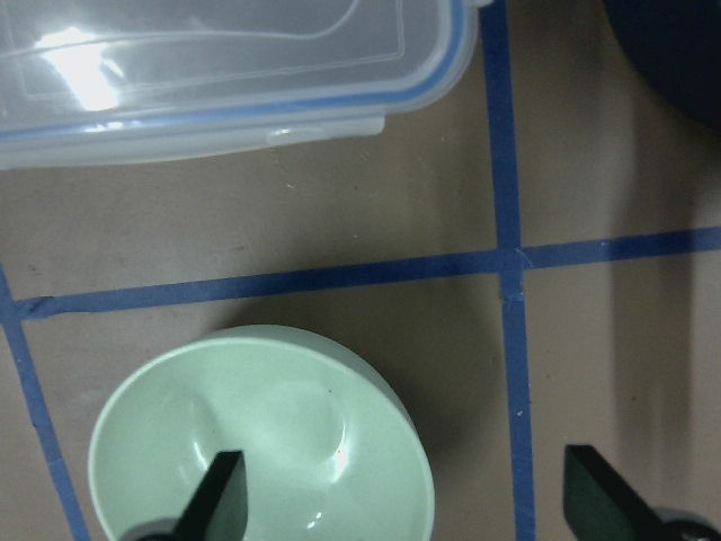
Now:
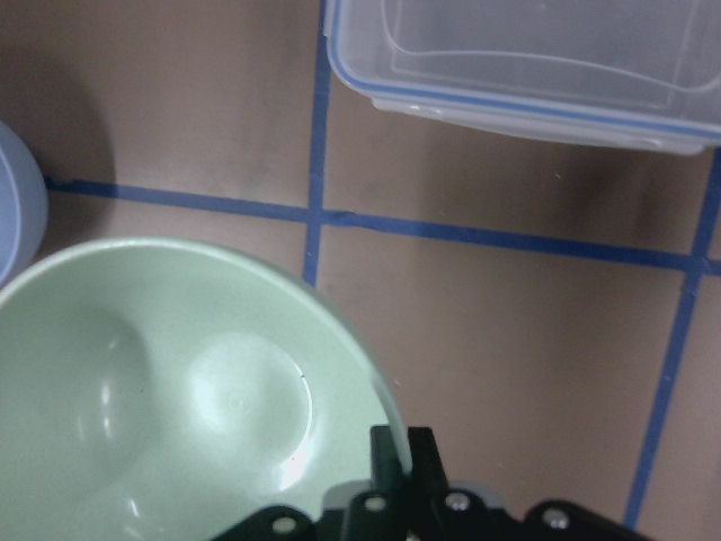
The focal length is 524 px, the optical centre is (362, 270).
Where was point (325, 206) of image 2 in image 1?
[15, 298]
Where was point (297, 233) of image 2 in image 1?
out of view
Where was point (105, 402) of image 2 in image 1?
out of view
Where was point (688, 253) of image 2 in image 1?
[495, 246]
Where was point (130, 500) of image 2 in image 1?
out of view
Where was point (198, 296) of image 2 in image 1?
out of view
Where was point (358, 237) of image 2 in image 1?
[71, 326]
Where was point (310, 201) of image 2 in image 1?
out of view
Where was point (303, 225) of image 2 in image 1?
[1, 328]
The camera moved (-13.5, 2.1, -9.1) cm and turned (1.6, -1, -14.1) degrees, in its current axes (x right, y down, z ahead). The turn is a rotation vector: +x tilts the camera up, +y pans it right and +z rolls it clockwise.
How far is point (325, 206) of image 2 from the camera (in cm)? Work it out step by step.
Match in image 1: (15, 298)
Lens distortion: small
Without the rotation = (15, 298) rotated by (-1.6, 1, 14.1) degrees = (30, 229)
Parallax in x = 30 − 325 = -295 px
Pixels from centre = 30 − 362 = -332 px
Depth = (focal length × move right − pixels from centre × move ahead) ÷ parallax = (524 × (-13.5) − (-332) × (-9.1)) ÷ (-295) = (-7074 − 3021.2) ÷ (-295) = -10095.2 ÷ (-295) = 34.2 cm
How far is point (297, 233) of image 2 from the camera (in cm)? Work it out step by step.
Match in image 1: out of view, so can't triangulate
Estimated depth ≈ 34.8 cm
